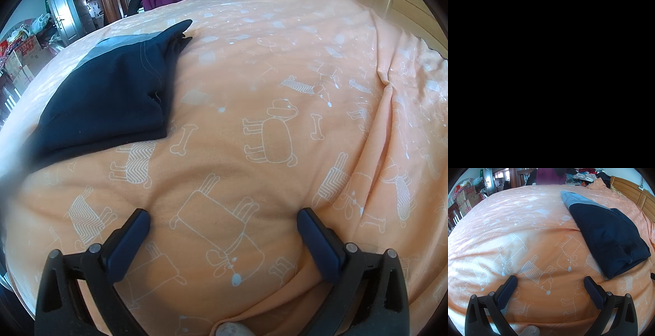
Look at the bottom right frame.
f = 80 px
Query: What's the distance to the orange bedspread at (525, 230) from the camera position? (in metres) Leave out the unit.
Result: 0.146
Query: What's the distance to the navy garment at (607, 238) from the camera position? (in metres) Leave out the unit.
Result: 0.120
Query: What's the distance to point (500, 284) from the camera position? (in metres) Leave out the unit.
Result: 0.089
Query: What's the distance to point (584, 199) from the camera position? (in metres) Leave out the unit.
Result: 0.228
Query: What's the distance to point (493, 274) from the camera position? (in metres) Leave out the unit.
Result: 0.095
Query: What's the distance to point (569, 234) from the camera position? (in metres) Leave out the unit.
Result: 0.147
